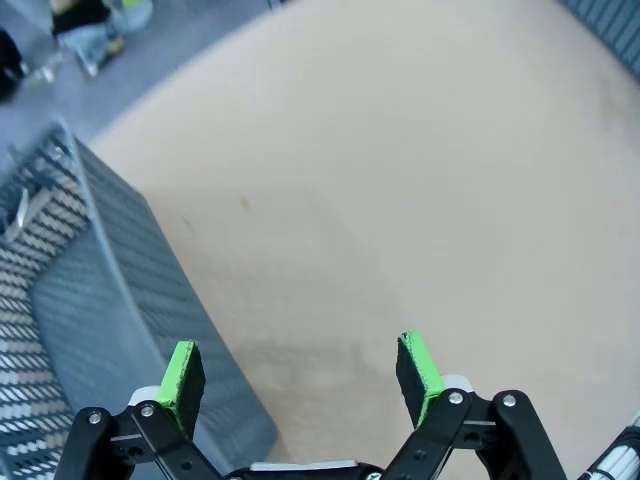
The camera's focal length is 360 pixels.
Q1. Depth to the spot at (47, 357), please. (in inches)
A1. 12.2

Q2. Could you estimate how far the spot at (490, 219) is from the camera? (in inches)
A2. 11.6

Q3. What distance separates the spot at (250, 233) from the camera? (in inches)
A3. 12.5

Q4. How far away does the spot at (420, 71) sit from the point where this was shot? (in inches)
A4. 13.2

Q5. Estimate the real-world distance between the spot at (234, 338) and the spot at (250, 233). (in inches)
A5. 3.7

